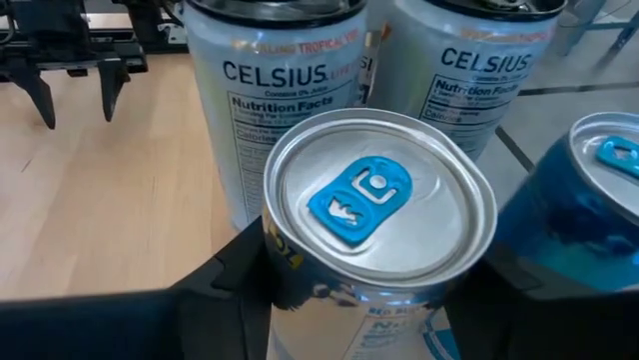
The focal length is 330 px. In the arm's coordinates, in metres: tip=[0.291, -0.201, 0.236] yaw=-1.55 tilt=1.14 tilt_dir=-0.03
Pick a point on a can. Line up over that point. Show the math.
Can: pixel (378, 201)
Where the gripper would land: (349, 234)
Gap right in the image ~ 0.000 m
Gap up in the image ~ -0.014 m, ignoring height (the point only appears above the landing spot because of the viewpoint)
Image right, in the arm's axes = (cos(yaw), sin(yaw)) = (cos(-1.55), sin(-1.55)) = (0.021, -1.000)
Image up, in the arm's axes = (-sin(yaw), cos(yaw)) = (1.000, 0.021)
Move = gap right * image right + gap up * image up = 0.000 * (0.021, -1.000) + (-0.014) * (1.000, 0.021) = (-0.014, 0.000) m
Target = tip + move = (0.291, -0.201) + (-0.014, 0.000) = (0.277, -0.201) m
Length of the move = sqrt((-0.014)**2 + 0.000**2) = 0.014 m
Already lined up (within 0.02 m)? 0.014 < 0.02, so yes
